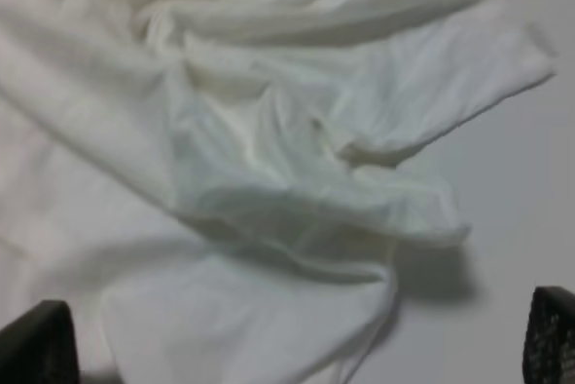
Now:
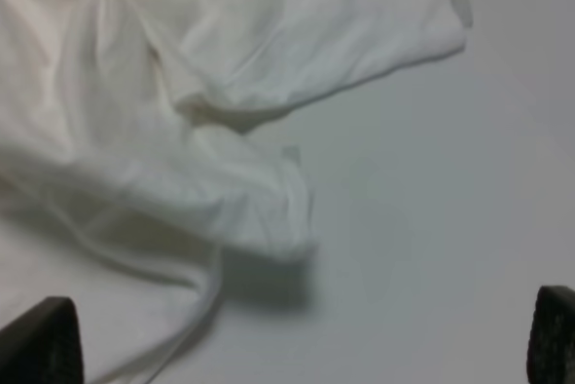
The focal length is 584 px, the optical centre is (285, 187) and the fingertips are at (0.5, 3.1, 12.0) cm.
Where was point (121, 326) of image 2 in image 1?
[329, 320]
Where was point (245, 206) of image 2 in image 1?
[406, 206]
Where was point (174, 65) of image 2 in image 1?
[331, 128]
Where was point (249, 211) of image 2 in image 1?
[410, 209]
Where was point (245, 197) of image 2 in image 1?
[405, 199]
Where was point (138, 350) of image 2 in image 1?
[345, 336]
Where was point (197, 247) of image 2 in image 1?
[376, 248]
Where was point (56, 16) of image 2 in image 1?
[246, 115]
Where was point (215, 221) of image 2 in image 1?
[388, 219]
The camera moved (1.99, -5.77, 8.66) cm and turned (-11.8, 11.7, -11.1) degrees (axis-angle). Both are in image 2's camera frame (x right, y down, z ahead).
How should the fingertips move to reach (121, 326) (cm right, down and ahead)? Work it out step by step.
Same point in image 1: (329, 320)
Lens distortion: small
Without the rotation = (329, 320) rotated by (11.8, -11.7, 11.1) degrees = (195, 193)
Shift in y = 193 - 326 = -133 px
Pixels from centre = 193 - 187 = 6 px
Depth = (focal length · move down - pixels from centre · move ahead) / shift = (584 · (-5.77) - 6 · 8.66) / (-133) = (-3369.68 - 51.96) / (-133) = -3421.64 / (-133) = 25.7 cm
Right of the camera = (x - centre x) · depth / focal length = (121 - 285) · 25.7 / 584 = -7.2 cm
Down from the camera = (y - centre y) · depth / focal length = (326 - 187) · 25.7 / 584 = 6.1 cm
Offset = (right, down, depth) - fingertips = (-7.2, 6.1, 25.7) - (0.5, 3.1, 12.0) = (-7.7, 3.0, 13.7) cm
Between the fingers? no
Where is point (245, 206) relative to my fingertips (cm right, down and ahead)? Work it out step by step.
Same point in image 1: (406, 206)
Lens distortion: small
Without the rotation = (406, 206) rotated by (11.8, -11.7, 11.1) degrees = (292, 97)
Shift in y = 97 - 206 = -109 px
Pixels from centre = 97 - 187 = -90 px
Depth = (focal length · move down - pixels from centre · move ahead) / shift = (584 · (-5.77) - (-90) · 8.66) / (-109) = (-3369.68 - (-779.4)) / (-109) = -2590.28 / (-109) = 23.8 cm
Right of the camera = (x - centre x) · depth / focal length = (245 - 285) · 23.8 / 584 = -1.6 cm
Down from the camera = (y - centre y) · depth / focal length = (206 - 187) · 23.8 / 584 = 0.8 cm
Offset = (right, down, depth) - fingertips = (-1.6, 0.8, 23.8) - (0.5, 3.1, 12.0) = (-2.1, -2.3, 11.8) cm
Between the fingers? no
